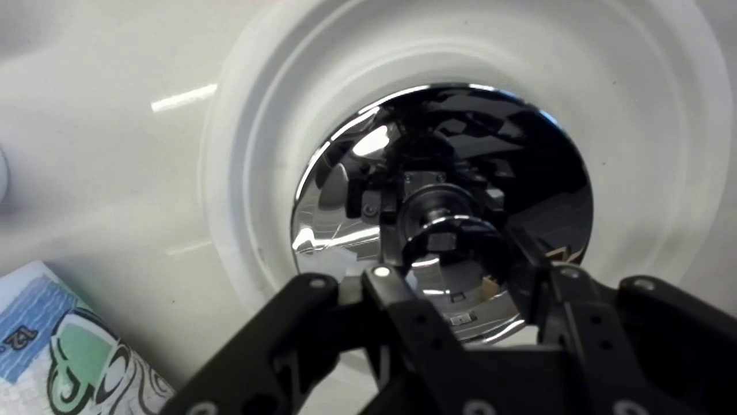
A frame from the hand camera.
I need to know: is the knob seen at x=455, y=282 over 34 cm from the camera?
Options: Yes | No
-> No
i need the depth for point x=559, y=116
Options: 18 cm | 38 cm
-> 18 cm
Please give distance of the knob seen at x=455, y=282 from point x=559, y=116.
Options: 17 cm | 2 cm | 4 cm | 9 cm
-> 9 cm
